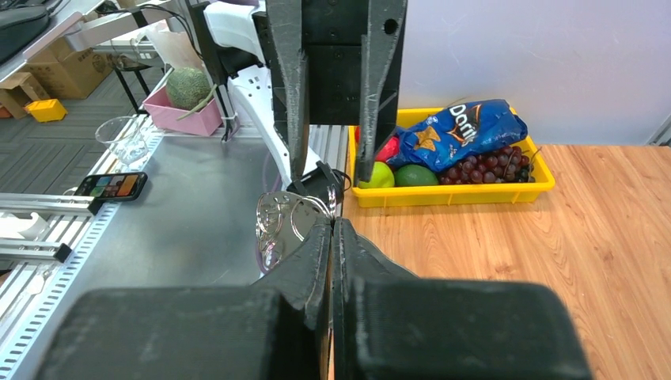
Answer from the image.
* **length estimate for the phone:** 0.15 m
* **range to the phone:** 0.72 m
